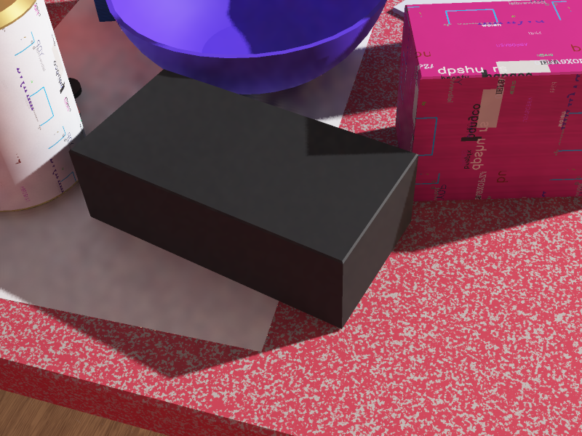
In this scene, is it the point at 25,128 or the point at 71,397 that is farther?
the point at 25,128

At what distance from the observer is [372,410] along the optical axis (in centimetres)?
30.8

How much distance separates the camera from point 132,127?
0.37 meters

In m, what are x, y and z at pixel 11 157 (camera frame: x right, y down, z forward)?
(-0.137, -0.030, 0.367)

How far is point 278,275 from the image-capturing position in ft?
1.09

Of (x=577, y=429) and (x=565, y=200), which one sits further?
(x=565, y=200)

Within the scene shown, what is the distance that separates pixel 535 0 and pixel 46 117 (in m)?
0.25

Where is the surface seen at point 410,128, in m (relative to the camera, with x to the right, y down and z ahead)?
(0.059, -0.044, 0.369)

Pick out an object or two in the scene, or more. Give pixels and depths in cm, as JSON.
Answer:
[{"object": "box", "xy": [250, 191], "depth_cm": 33.3}]

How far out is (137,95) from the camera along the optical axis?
385mm

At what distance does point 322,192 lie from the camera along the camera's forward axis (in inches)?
13.00

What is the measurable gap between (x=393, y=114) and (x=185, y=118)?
0.437 feet

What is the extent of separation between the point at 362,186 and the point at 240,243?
60 millimetres

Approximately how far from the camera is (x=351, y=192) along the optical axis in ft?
1.08

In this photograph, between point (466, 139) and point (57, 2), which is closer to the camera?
point (466, 139)

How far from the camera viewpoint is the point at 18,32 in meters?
0.33

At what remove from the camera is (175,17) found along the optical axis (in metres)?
0.49

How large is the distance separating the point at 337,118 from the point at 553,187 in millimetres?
129
